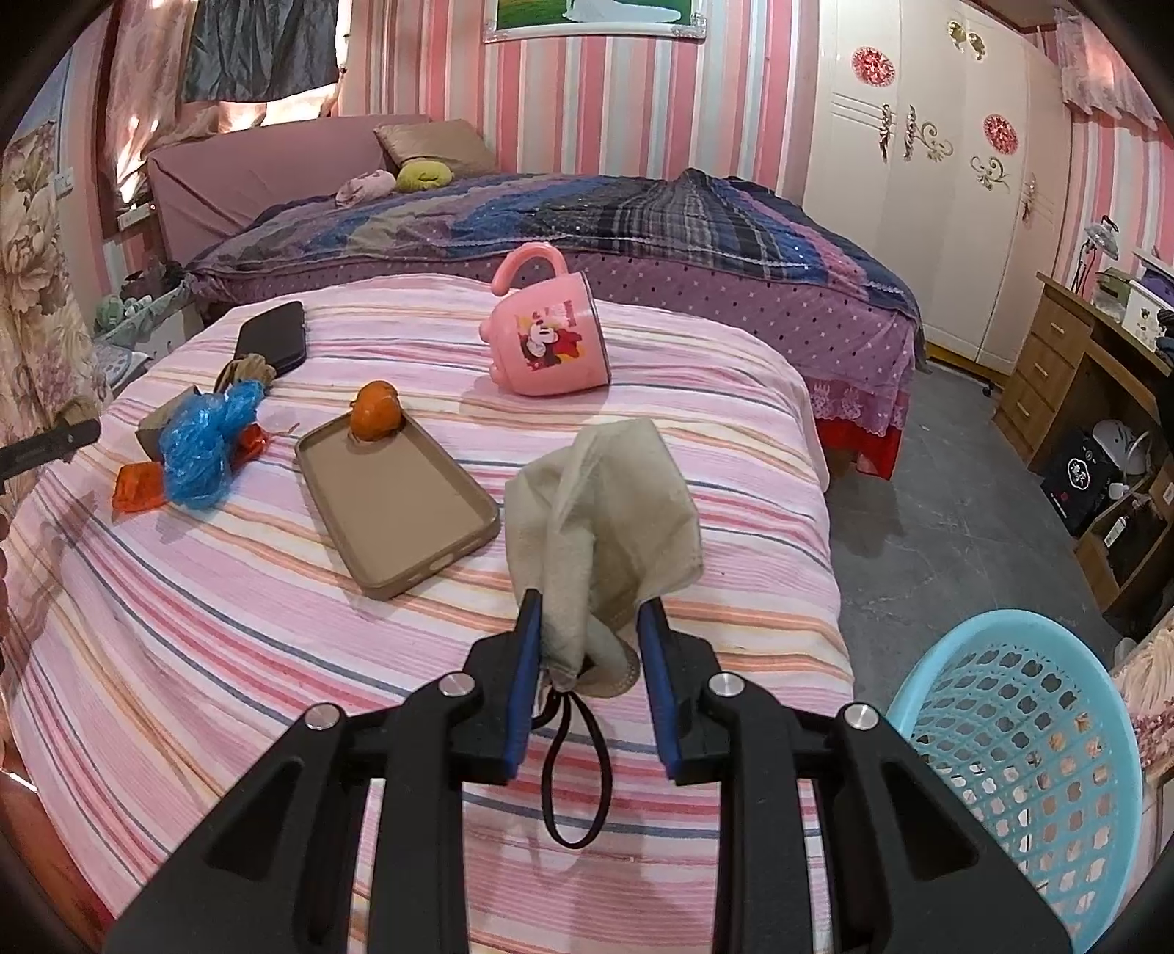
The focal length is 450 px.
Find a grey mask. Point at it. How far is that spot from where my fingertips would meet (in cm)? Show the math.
Where the fingertips would meet: pixel (592, 606), depth ≈ 12.9 cm
Grey mask: pixel (602, 514), depth ≈ 12.9 cm
Forward = object depth - fingertip depth = 12.9 - 12.9 = 0.0 cm
Right of the fingertips ≈ 0.3 cm
Down from the fingertips ≈ -2.7 cm
Straight-line distance = √(forward² + right² + down²) = √(0.0² + 0.3² + (-2.7)²) = 2.7 cm
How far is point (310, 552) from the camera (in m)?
0.189
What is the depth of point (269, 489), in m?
0.220
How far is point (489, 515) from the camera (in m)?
0.205
